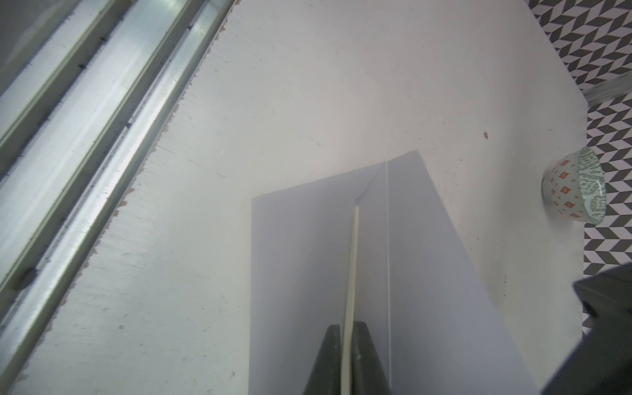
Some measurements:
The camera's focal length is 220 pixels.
Camera-to-point <143, 174> range? Answer in m.
Answer: 0.141
What's the depth to point <199, 49>? Answer in m.
Answer: 0.164
Please tell me the depth of point <446, 150> as seen from the camera. Answer in m.
Answer: 0.293
Depth estimate for point <569, 358>, please. Answer in m.
Answer: 0.064
What's the camera's distance to point <436, 33>? Answer in m.
Answer: 0.307
What is the depth value of point <548, 94>? Answer in m.
Answer: 0.494
How much distance separates the camera from point <546, 47>? Answer in m.
Answer: 0.521
